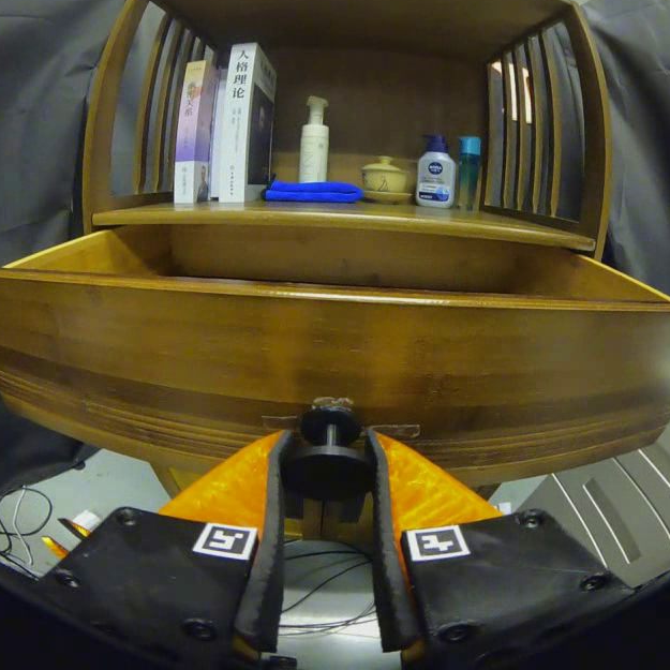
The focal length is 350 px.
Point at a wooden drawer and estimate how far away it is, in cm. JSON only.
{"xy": [330, 350], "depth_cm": 13.5}
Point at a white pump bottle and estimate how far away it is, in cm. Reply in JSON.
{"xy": [313, 142], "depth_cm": 49.0}
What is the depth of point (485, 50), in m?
0.438
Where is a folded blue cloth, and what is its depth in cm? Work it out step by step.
Position in the image: (313, 190)
Endpoints: (265, 191), (362, 193)
Size in pixels = sqrt((362 - 265)^2 + (193 - 191)^2) = 97 px
True size: about 13.4 cm
Distance from the camera = focal length * true size / size in pixels = 350 * 13.4 / 97 = 48.4 cm
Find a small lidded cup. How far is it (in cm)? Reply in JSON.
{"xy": [386, 178], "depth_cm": 49.5}
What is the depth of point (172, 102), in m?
0.395
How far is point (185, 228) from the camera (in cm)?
41.5
